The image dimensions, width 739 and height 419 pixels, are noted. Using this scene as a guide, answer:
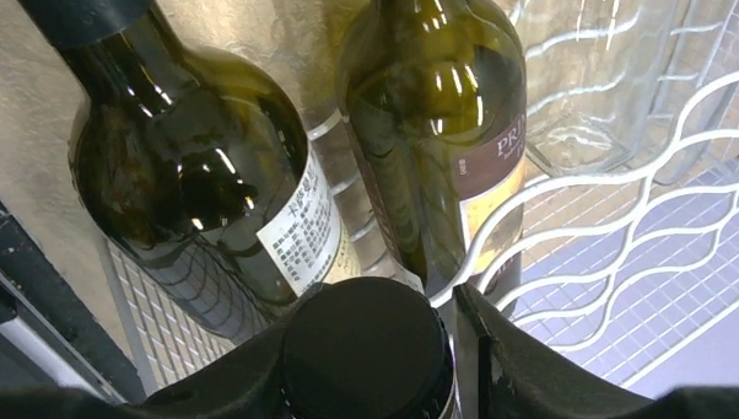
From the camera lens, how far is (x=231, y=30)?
205 millimetres

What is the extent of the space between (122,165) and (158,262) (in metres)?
0.04

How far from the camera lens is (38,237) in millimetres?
223

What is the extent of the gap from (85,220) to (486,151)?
167 millimetres

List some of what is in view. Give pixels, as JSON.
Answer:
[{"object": "clear wine bottle", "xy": [367, 368]}]

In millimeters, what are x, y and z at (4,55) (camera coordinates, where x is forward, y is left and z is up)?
(174, 114, 48)

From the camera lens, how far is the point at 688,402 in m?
0.03

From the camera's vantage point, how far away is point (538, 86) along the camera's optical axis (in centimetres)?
30.6

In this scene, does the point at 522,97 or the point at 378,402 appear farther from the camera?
the point at 522,97

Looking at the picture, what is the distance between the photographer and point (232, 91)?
160 millimetres

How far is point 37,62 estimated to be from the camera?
7.07 inches

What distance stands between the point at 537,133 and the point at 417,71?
0.17m

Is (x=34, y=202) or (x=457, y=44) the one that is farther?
(x=34, y=202)

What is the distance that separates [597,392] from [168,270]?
14.3cm

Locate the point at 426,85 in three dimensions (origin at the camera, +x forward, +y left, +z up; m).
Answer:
(0.184, -0.020, 0.042)

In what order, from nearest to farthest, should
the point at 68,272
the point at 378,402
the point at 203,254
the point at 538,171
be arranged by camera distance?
the point at 378,402 < the point at 203,254 < the point at 68,272 < the point at 538,171

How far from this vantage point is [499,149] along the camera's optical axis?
7.95 inches

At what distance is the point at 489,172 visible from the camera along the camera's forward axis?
0.676ft
